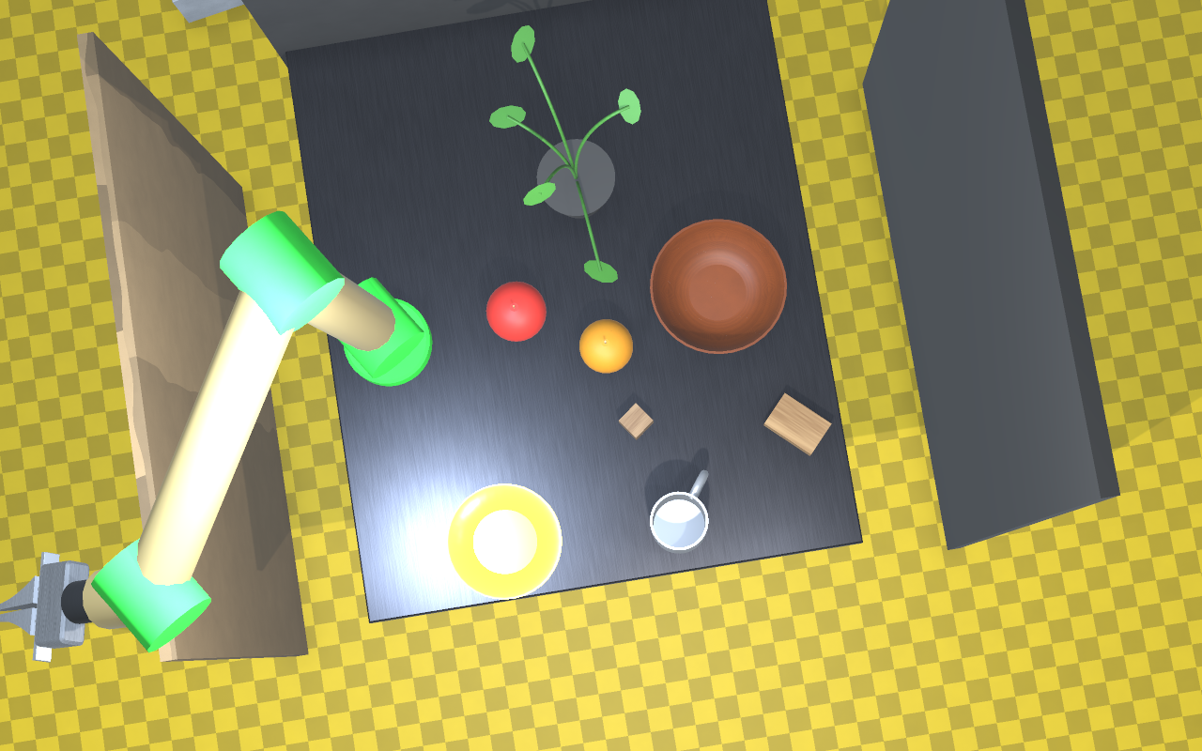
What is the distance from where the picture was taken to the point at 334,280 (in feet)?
6.602

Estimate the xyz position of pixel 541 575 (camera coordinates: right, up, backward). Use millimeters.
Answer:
(-73, -245, -2593)

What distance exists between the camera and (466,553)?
8.547 ft

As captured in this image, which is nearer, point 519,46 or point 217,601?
point 519,46

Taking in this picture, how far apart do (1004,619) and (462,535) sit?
3.561 ft

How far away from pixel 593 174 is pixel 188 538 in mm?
751

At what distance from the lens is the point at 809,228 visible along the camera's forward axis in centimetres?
340.4

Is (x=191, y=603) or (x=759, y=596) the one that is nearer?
(x=191, y=603)

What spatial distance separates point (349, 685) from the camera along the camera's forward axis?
3.340 m

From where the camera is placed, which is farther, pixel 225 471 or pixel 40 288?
pixel 40 288

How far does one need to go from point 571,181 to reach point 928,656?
113.7 centimetres

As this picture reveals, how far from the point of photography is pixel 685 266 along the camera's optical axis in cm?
263.9

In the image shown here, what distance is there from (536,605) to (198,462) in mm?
1344

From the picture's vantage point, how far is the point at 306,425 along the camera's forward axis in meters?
3.394

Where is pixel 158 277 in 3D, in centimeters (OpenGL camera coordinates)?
(-56.5, 12.5, -270.6)

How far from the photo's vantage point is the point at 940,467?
128.16 inches

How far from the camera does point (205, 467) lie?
6.770 ft
